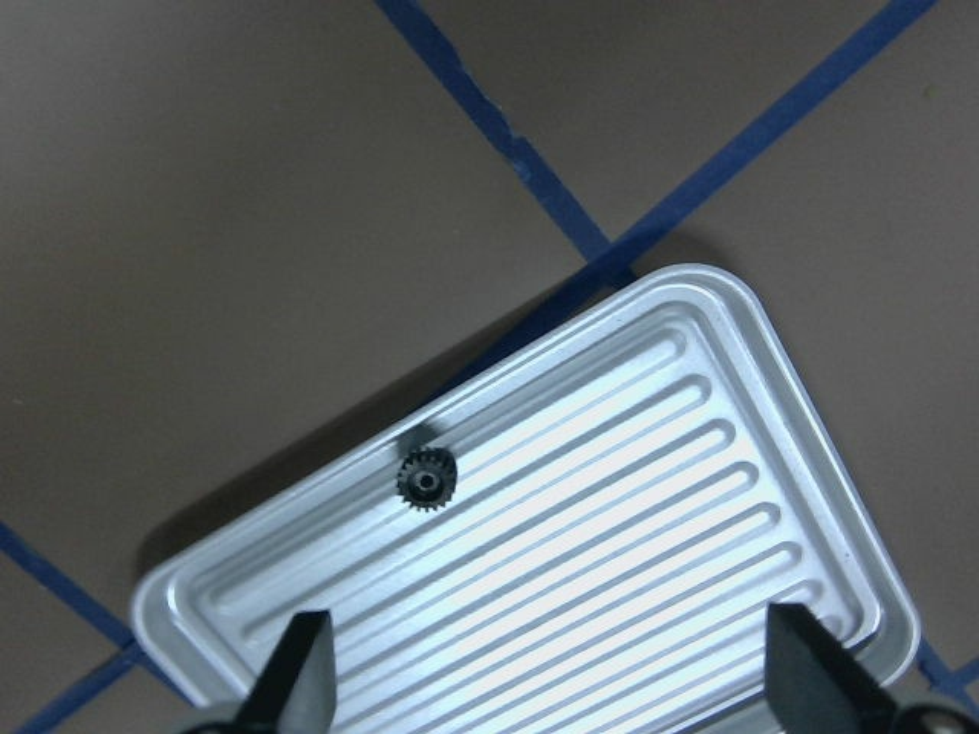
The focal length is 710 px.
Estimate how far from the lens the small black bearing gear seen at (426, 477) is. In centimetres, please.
25.2cm
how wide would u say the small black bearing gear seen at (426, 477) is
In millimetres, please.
20mm
